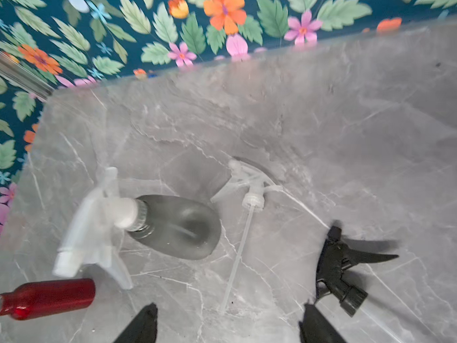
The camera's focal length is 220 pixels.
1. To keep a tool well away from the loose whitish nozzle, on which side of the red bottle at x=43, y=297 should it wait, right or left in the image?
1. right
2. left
2. left
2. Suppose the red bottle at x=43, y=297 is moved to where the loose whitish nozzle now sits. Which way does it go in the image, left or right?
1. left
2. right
2. right
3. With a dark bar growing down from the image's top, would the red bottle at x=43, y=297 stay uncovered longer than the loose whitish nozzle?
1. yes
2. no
1. yes
